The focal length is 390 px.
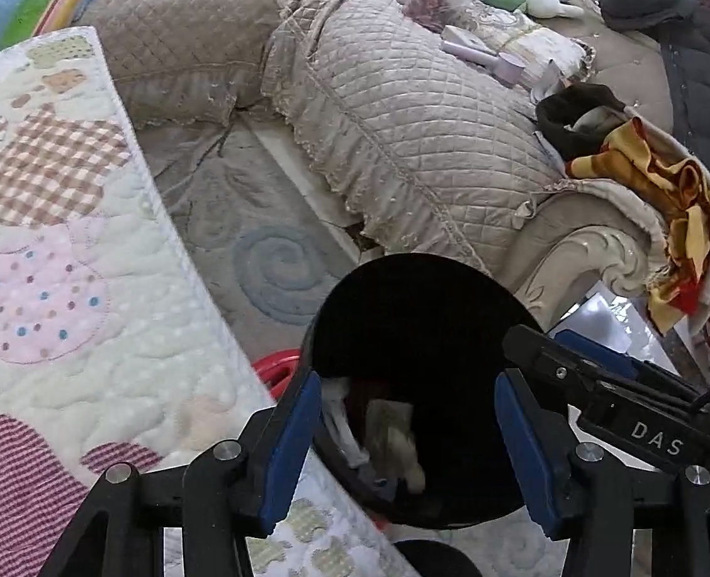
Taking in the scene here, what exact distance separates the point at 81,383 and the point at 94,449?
0.033 meters

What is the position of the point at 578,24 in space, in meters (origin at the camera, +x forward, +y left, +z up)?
(0.854, -0.664, 0.838)

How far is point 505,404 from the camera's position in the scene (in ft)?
0.337

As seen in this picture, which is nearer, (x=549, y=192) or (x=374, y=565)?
(x=374, y=565)

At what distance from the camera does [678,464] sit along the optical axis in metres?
0.089

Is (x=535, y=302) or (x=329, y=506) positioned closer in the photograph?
(x=329, y=506)

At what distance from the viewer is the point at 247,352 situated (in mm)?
704

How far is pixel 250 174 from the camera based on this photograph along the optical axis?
0.942m

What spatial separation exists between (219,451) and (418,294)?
9.92 inches

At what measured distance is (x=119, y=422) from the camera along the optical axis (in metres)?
0.149

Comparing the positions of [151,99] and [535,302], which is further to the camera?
[151,99]

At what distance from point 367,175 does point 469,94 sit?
27.5cm

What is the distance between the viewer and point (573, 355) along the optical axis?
151mm

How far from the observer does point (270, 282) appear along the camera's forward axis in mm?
799

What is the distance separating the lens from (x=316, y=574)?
14.0 centimetres

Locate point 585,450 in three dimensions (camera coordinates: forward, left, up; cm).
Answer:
(7.0, -5.0, -3.7)

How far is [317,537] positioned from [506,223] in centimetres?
57.8

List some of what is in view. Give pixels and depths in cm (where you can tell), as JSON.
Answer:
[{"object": "round black trash bin", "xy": [412, 288], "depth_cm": 30.9}, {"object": "crumpled beige tissue", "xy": [389, 440], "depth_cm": 37.6}, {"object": "quilted table", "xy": [35, 276]}, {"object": "beige sofa", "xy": [412, 124], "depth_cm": 68.3}]
